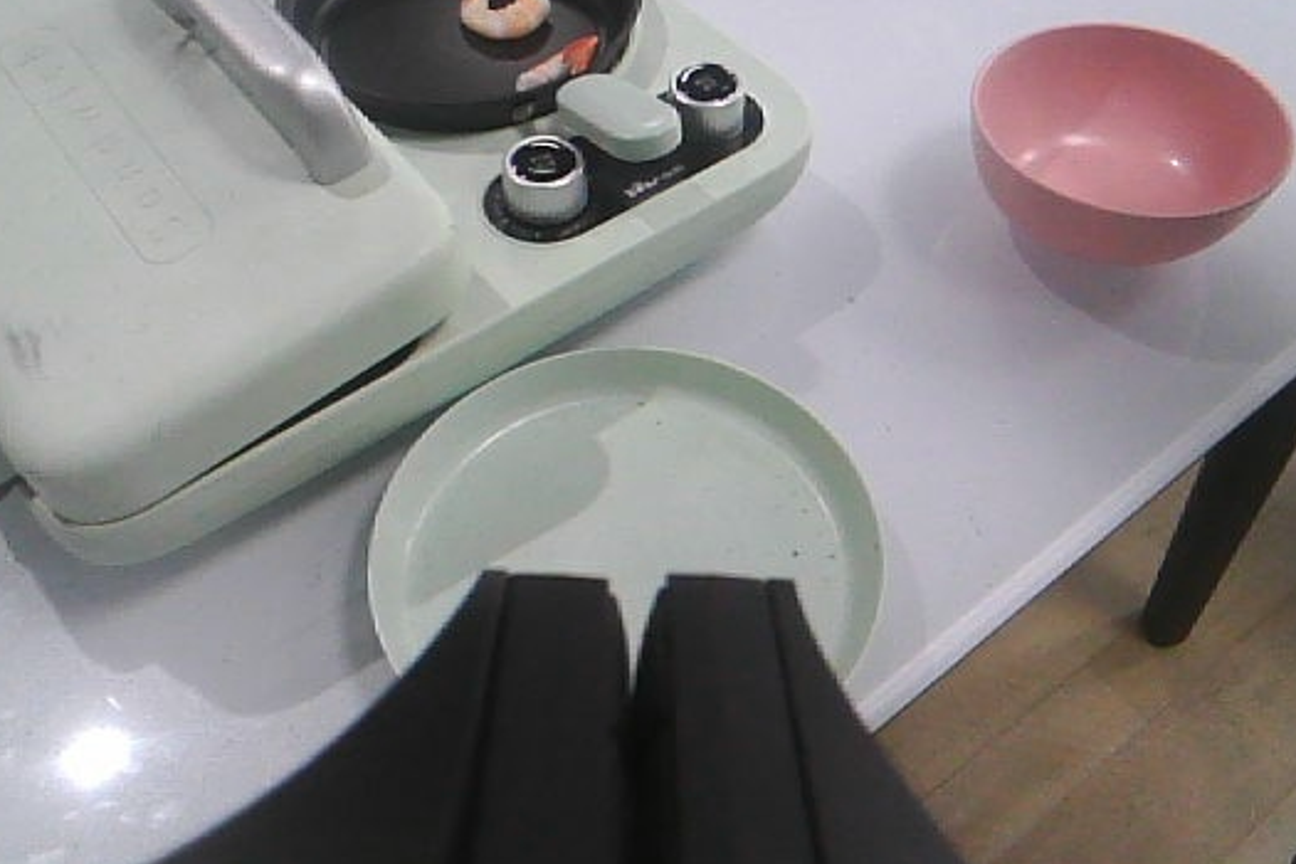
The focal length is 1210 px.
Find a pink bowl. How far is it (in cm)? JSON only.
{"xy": [1126, 144], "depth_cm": 57.6}
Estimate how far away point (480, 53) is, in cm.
56.7
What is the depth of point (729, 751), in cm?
8.6
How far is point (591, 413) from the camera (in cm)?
49.6
